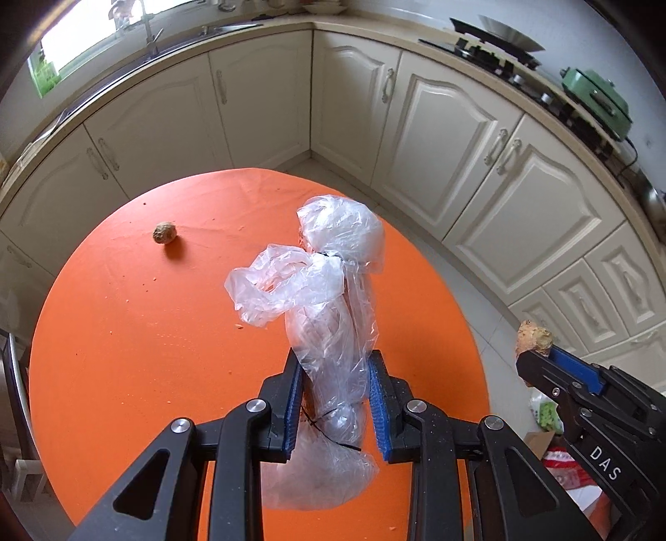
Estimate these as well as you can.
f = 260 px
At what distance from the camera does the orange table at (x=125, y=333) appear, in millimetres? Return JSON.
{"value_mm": 184}
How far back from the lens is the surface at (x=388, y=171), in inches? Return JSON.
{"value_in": 37.7}
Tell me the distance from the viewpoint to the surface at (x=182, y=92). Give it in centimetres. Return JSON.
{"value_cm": 52.8}
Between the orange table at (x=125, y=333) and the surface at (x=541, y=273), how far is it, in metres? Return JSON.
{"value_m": 1.062}
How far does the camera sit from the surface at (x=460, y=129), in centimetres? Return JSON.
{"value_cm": 60.0}
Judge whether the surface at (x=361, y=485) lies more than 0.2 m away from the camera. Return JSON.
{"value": false}
